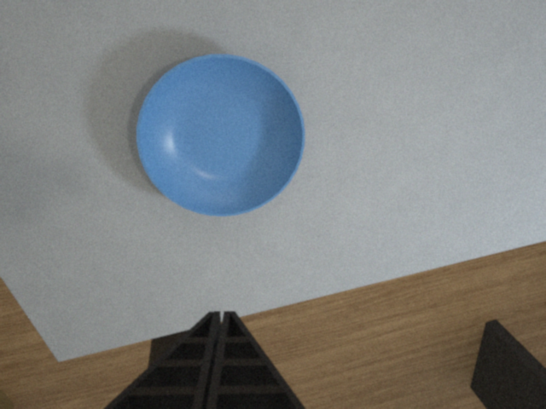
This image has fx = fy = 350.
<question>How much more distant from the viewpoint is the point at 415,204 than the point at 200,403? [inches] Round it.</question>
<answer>17</answer>
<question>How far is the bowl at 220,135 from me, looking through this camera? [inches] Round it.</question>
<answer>15</answer>
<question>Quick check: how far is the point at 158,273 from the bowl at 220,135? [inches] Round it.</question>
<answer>8</answer>
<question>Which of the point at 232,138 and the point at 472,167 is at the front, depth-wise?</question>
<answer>point at 232,138</answer>
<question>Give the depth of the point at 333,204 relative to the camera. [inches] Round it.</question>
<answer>19</answer>
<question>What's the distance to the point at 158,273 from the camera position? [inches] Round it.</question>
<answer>18</answer>
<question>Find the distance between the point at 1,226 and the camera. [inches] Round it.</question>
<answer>16</answer>
